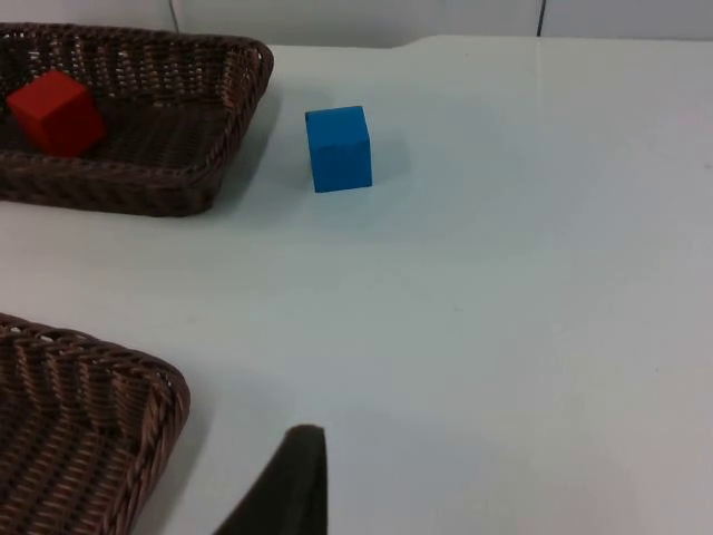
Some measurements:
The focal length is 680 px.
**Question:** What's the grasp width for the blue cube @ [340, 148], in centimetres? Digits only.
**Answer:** 5.1

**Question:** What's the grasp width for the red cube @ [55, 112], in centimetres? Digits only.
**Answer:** 6.7

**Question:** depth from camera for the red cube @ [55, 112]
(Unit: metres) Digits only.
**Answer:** 0.561

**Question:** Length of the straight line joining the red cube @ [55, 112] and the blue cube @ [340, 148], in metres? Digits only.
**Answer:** 0.236

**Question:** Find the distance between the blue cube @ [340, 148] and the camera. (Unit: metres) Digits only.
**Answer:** 0.549

